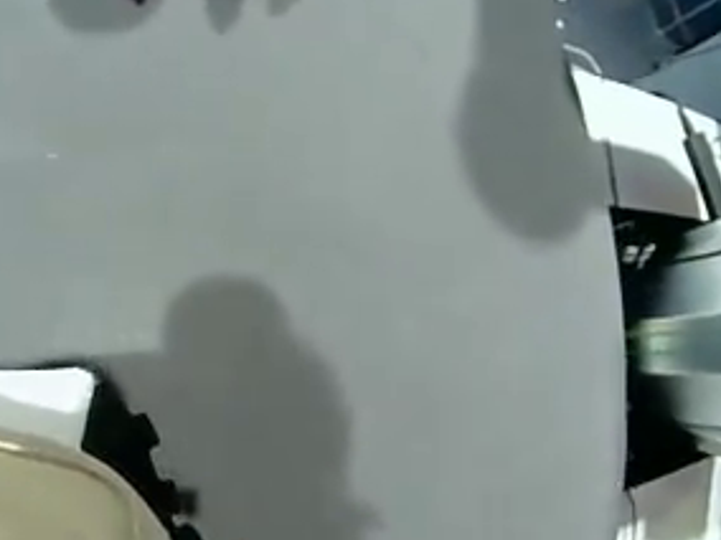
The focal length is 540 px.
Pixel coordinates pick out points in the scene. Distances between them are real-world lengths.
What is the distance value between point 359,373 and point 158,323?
124 millimetres

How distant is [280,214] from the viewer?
0.323 m

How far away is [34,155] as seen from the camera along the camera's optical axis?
276 mm

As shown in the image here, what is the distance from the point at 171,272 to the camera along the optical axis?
29.4 centimetres

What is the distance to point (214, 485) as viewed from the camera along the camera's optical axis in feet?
0.924

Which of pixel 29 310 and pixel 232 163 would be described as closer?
pixel 29 310

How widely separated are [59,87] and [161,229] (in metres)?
0.118

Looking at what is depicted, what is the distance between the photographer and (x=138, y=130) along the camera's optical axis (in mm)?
301

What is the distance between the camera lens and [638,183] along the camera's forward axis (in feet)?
2.529

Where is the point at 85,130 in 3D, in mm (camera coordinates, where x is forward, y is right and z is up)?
(289, -160, 91)

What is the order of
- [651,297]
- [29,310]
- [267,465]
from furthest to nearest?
[651,297] → [267,465] → [29,310]

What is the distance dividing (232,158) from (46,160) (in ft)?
0.371

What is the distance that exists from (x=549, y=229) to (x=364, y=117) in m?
0.162

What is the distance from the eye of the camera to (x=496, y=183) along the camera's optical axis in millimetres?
386

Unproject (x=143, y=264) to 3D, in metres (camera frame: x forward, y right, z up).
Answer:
(0.289, -0.122, 0.005)

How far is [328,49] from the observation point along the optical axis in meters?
0.357

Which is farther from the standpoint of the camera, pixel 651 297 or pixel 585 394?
pixel 651 297

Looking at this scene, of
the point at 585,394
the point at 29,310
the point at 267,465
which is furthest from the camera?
the point at 585,394

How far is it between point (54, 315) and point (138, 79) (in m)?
0.158

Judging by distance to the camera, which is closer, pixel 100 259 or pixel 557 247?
pixel 100 259

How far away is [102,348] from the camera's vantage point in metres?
0.272

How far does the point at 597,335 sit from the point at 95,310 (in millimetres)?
365

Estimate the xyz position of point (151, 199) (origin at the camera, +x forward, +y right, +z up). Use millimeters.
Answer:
(297, -120, 44)
